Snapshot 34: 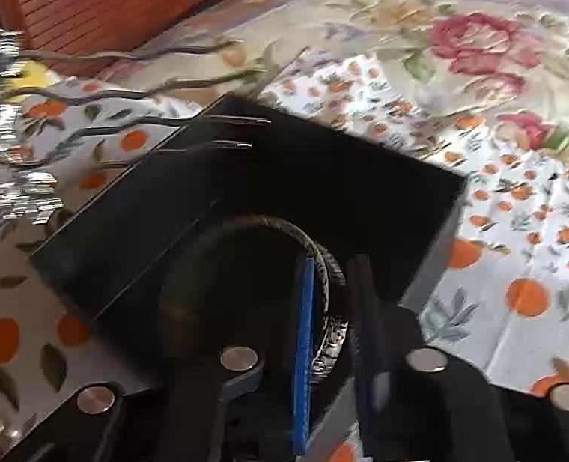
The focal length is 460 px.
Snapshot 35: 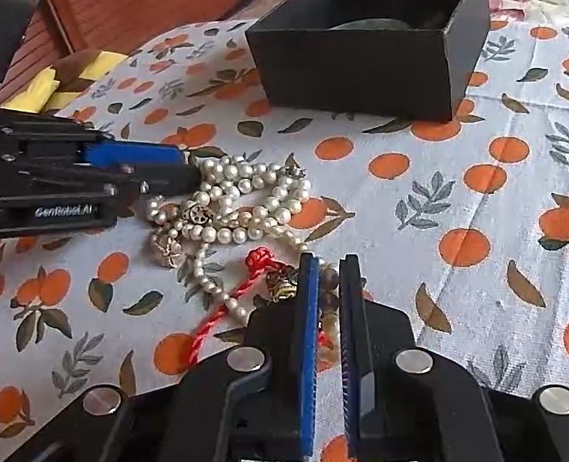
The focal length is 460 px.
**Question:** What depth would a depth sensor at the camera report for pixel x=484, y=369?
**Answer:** 146 mm

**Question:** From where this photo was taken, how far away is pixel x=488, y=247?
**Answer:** 179 mm

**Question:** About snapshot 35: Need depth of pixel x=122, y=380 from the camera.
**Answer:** 188 mm

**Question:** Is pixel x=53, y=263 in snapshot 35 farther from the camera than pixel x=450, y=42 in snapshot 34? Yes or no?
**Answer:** no

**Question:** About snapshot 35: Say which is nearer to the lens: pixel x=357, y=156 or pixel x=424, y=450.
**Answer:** pixel x=424, y=450

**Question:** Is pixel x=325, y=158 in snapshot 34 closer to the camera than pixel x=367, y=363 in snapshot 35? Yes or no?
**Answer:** no

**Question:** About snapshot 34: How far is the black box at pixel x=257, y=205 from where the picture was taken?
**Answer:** 239 mm

